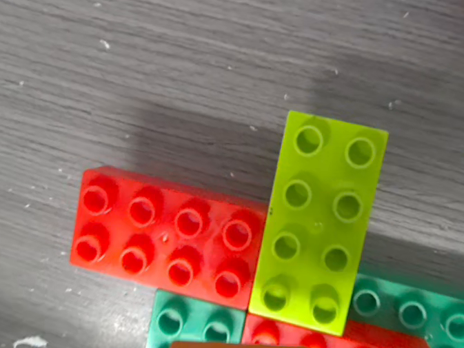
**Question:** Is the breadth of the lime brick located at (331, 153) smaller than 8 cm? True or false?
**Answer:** True

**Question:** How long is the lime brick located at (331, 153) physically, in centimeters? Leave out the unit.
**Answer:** 6.2

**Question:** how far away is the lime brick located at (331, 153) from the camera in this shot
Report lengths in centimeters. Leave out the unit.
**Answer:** 14.6

